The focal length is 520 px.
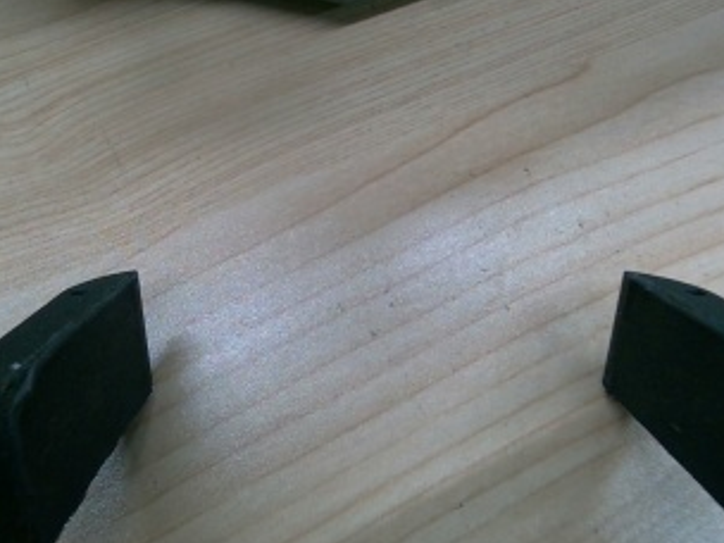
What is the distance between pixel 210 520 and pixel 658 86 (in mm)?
147

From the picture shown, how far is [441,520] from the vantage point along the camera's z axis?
9.0cm

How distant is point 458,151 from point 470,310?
1.63 inches

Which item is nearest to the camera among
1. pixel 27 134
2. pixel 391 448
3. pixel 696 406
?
pixel 696 406

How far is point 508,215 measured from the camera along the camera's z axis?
0.389 ft

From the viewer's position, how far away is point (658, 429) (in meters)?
0.08

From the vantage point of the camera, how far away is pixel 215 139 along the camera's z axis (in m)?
0.12

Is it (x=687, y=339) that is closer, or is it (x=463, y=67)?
(x=687, y=339)

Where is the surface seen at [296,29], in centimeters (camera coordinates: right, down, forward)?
(-1.8, -6.7, 14.2)

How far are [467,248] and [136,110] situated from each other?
8.8 cm

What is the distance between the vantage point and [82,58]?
0.13m

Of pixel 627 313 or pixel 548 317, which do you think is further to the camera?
pixel 548 317

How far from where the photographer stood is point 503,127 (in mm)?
130

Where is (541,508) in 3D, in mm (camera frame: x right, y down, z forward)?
(31, 41, 92)

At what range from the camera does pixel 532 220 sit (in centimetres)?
11.8

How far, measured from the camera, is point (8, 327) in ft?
0.33

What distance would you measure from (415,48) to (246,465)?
0.11m

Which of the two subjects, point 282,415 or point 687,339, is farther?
point 282,415

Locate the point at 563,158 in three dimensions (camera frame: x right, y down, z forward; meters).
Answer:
(0.048, -0.027, 0.127)

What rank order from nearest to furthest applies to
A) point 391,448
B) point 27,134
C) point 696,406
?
point 696,406, point 391,448, point 27,134

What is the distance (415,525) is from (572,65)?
12.1 centimetres

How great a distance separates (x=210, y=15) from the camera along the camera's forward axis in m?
0.14

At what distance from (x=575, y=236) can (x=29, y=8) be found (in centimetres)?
15.9
